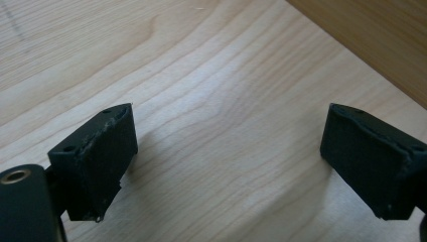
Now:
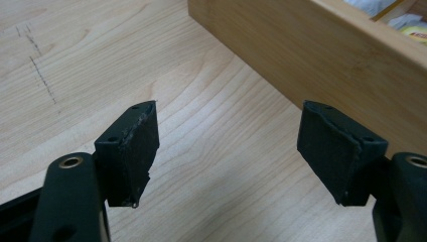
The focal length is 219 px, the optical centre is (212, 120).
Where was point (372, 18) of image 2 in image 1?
out of view
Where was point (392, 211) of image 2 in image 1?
on the gripper
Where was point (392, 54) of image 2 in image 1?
out of view
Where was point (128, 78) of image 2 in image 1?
[121, 11]
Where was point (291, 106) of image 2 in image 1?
[344, 51]
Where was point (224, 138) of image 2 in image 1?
[252, 90]
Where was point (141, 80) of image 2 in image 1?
[139, 14]
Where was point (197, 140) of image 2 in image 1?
[215, 92]
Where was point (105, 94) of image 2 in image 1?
[90, 30]
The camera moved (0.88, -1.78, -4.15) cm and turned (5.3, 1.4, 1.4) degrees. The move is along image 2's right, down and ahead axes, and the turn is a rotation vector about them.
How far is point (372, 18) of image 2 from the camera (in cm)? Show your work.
Match in image 1: out of view, so can't triangulate
Depth by eye ≈ 10.2 cm
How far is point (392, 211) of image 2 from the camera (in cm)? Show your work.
Match in image 1: it moves with the camera, so can't triangulate
Depth by eye ≈ 5.3 cm
